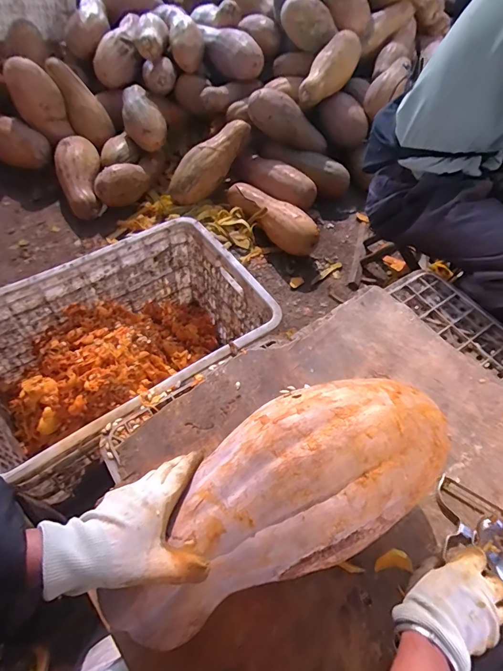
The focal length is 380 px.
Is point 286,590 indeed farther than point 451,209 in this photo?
No

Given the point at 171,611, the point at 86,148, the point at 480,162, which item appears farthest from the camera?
the point at 86,148

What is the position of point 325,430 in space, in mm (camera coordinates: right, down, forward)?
(72, 92, 366)

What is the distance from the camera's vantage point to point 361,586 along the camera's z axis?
0.445 metres

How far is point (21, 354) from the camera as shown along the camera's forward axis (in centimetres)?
79.5

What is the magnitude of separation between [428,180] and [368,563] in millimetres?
690

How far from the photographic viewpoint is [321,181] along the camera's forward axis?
1246 millimetres

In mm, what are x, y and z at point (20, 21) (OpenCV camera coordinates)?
(-709, -966, 1159)

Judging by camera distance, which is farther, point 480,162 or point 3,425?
point 480,162

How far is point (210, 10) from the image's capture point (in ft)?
4.413

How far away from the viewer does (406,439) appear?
37.6cm

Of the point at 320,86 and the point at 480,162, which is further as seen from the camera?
the point at 320,86

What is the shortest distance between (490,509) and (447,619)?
0.195 metres

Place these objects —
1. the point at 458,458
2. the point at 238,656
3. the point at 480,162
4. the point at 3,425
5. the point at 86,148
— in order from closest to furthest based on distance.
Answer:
the point at 238,656 → the point at 458,458 → the point at 3,425 → the point at 480,162 → the point at 86,148

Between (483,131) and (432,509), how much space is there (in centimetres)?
65.4

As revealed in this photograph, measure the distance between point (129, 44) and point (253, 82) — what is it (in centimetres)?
42.6

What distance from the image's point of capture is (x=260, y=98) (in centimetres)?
109.8

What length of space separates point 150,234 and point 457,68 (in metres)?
0.628

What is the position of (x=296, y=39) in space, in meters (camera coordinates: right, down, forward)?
(0.147, -0.975, 1.244)

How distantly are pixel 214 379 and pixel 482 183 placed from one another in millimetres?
660

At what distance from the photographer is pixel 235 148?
3.909 feet

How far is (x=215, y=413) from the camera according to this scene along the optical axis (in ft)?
1.823

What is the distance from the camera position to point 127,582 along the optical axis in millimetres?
313
